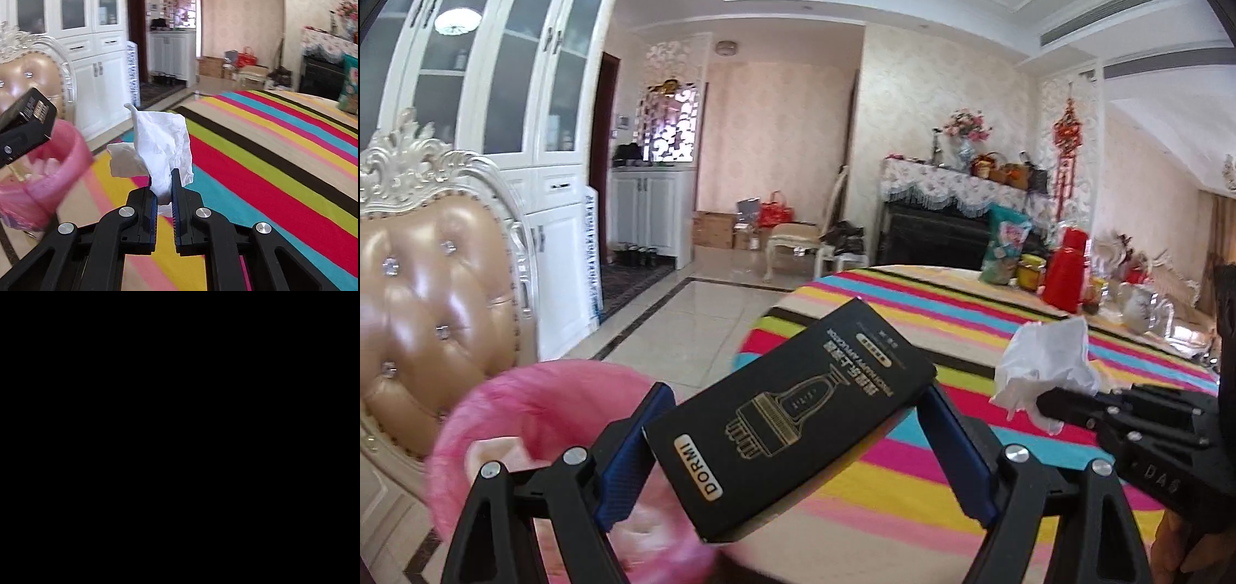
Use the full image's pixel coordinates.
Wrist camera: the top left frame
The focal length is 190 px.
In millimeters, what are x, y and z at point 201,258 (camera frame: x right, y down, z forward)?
(28, 127, 190)

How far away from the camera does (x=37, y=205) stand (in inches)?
9.32

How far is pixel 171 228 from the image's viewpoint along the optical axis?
8.82 inches

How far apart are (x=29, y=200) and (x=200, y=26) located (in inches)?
173.60

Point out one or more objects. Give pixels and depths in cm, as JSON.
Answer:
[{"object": "crumpled white tissue", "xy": [161, 143], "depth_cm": 12.0}]

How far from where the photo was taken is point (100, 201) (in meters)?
0.252

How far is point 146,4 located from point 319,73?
283.2cm

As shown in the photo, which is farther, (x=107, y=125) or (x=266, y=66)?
(x=266, y=66)

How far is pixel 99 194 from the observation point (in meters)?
0.263

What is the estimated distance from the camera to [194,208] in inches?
3.34

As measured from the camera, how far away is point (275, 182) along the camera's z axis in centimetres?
29.1

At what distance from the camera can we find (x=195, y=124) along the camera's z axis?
1.484 ft

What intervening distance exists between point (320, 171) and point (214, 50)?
4.096 metres

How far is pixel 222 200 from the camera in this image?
0.865 ft

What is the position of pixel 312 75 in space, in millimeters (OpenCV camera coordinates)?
(1481, -708, 1635)

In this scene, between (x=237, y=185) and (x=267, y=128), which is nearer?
(x=237, y=185)

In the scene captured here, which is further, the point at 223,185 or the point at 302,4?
the point at 302,4

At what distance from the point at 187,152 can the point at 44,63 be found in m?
0.740
